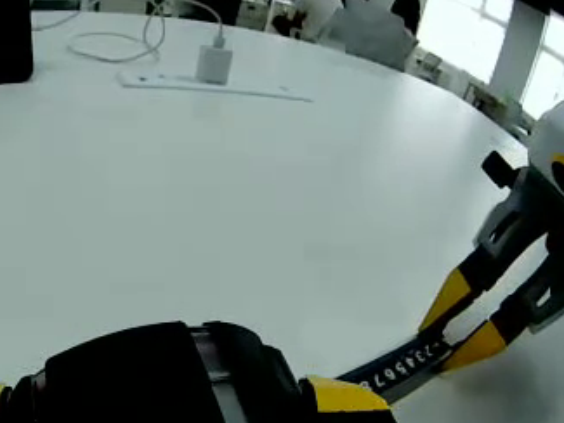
### What's the depth of pixel x=240, y=175 in this frame?
A) 31.2 centimeters B) 17.5 centimeters
A

### Please report the distance between the lens and pixel x=341, y=160.
A) 13.8 centimeters B) 41.2 centimeters C) 23.8 centimeters D) 71.2 centimeters
B

### what depth is pixel x=103, y=169 at
A) 25.6 centimeters B) 42.2 centimeters
A

### Which is the more distant of pixel x=413, y=132 and pixel x=432, y=385?
A) pixel x=432, y=385 B) pixel x=413, y=132
B

### Which is at less depth: pixel x=110, y=264 or pixel x=450, y=13?
A) pixel x=450, y=13 B) pixel x=110, y=264
B

